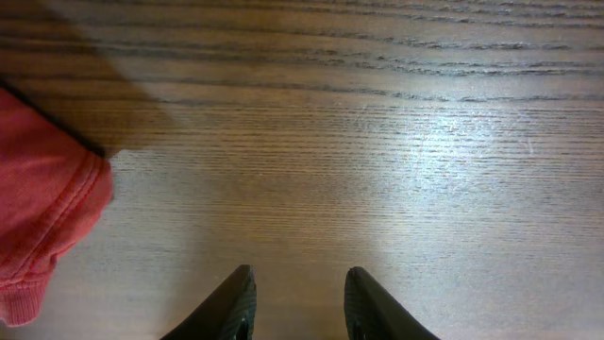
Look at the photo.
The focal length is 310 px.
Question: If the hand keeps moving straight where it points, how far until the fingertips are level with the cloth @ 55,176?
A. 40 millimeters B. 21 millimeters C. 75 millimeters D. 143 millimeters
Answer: A. 40 millimeters

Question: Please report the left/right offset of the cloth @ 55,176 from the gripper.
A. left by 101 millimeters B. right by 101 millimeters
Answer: A. left by 101 millimeters

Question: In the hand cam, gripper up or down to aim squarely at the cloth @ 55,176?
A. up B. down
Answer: A. up

